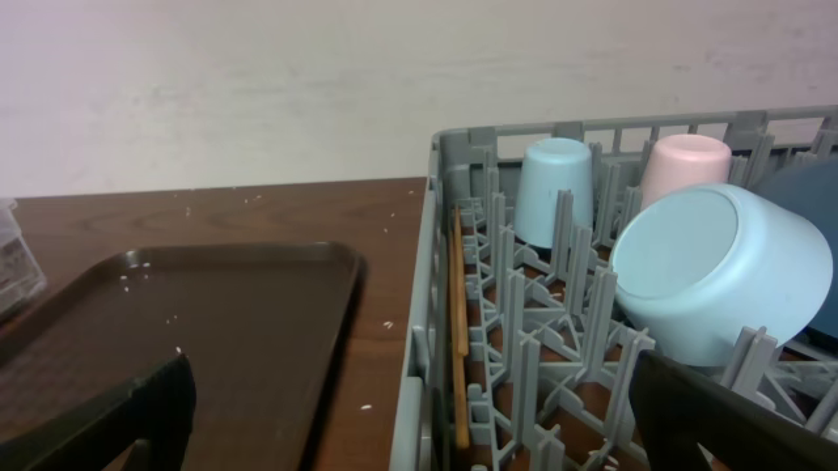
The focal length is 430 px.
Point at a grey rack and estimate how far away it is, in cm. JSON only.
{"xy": [473, 181], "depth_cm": 50.1}
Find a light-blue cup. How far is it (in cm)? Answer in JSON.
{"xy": [557, 169], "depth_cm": 35.8}
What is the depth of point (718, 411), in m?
0.07
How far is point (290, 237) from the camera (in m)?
0.50
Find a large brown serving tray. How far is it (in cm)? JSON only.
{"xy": [240, 305], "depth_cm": 39.5}
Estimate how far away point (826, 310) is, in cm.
25.7
